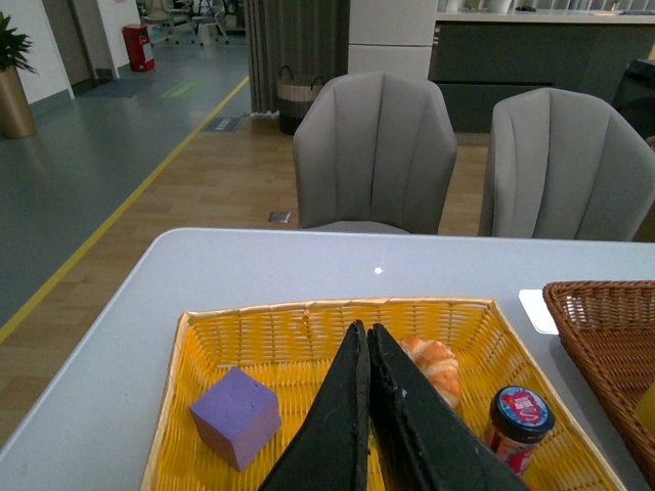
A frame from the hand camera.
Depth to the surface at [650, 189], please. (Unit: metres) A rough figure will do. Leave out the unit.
1.00
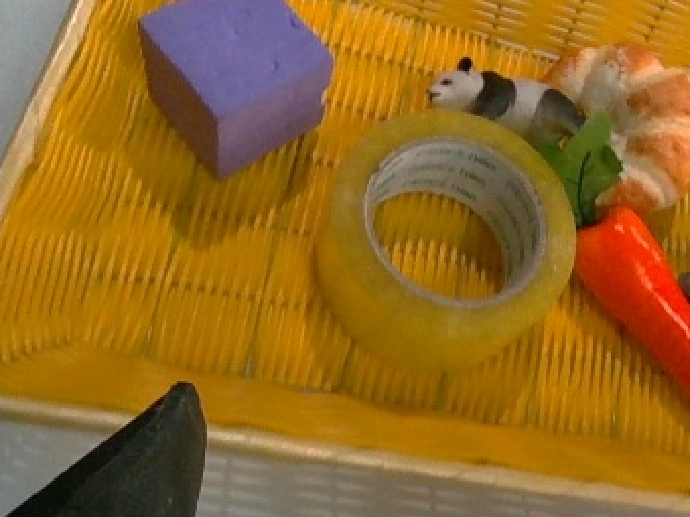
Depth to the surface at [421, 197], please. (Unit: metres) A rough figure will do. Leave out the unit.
0.40
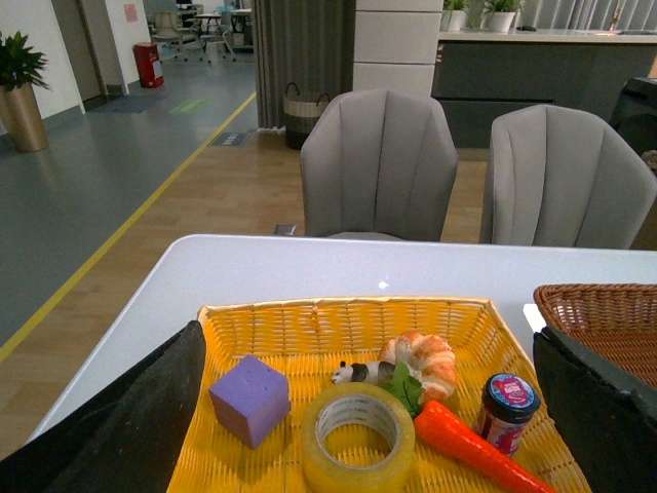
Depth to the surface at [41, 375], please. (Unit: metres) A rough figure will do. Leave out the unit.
1.43
